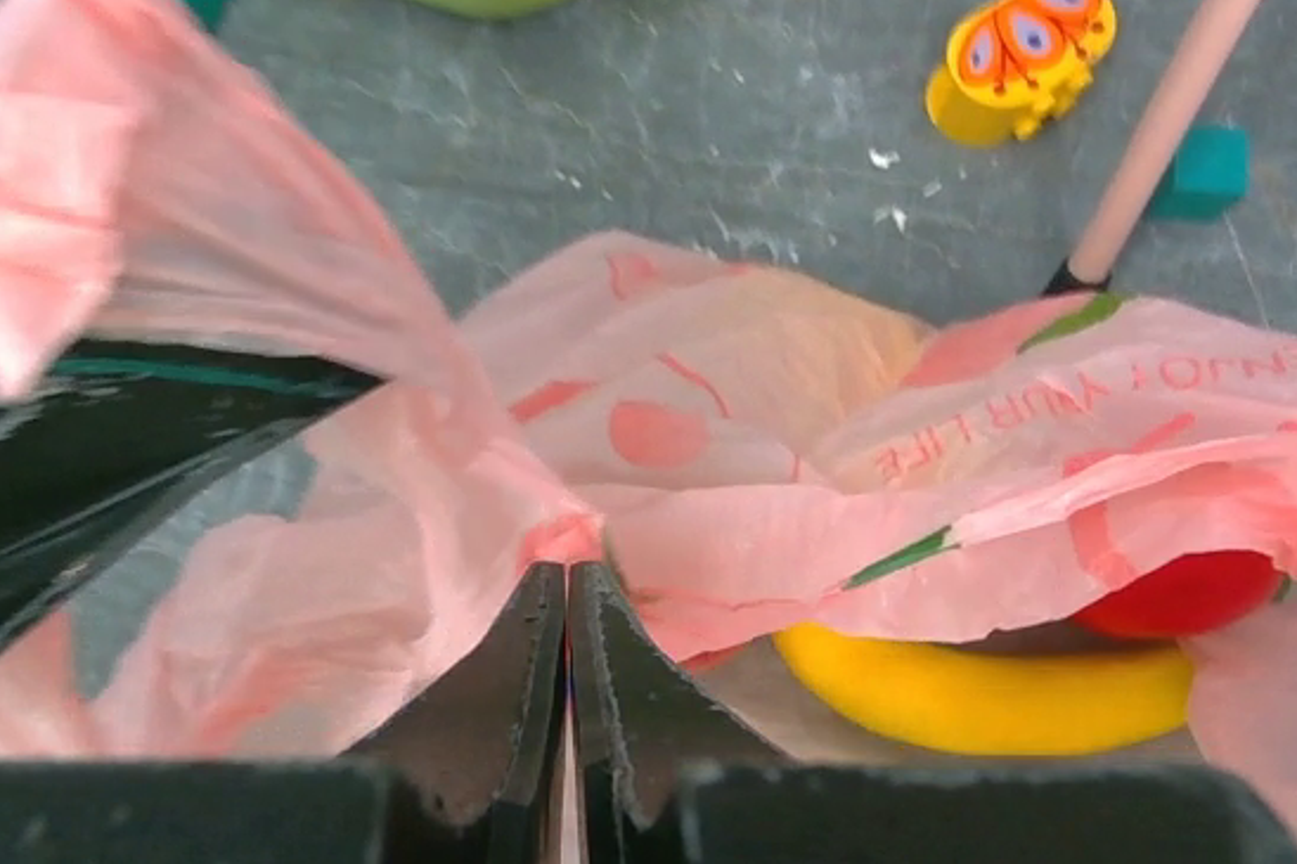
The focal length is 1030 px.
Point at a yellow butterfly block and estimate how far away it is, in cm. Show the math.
Location: (1023, 48)
Edge pixels: (985, 4), (1059, 117)
Span in pixels = √((1059 - 985)² + (117 - 4)²) = 135 px
True span ≈ 4.9 cm
Depth = focal length · true span / span in pixels = 1030 · 4.9 / 135 = 37.4 cm
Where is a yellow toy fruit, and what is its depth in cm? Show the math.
Location: (947, 699)
Edge pixels: (803, 685), (1183, 705)
Span in pixels = √((1183 - 803)² + (705 - 685)²) = 381 px
True span ≈ 11.6 cm
Depth = focal length · true span / span in pixels = 1030 · 11.6 / 381 = 31.4 cm
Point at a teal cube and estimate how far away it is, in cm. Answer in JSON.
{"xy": [1205, 183], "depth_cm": 35.4}
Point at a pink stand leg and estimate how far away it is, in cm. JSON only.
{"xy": [1087, 259], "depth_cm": 34.5}
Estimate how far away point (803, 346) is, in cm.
29.9
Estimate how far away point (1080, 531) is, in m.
0.193
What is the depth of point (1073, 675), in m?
0.320
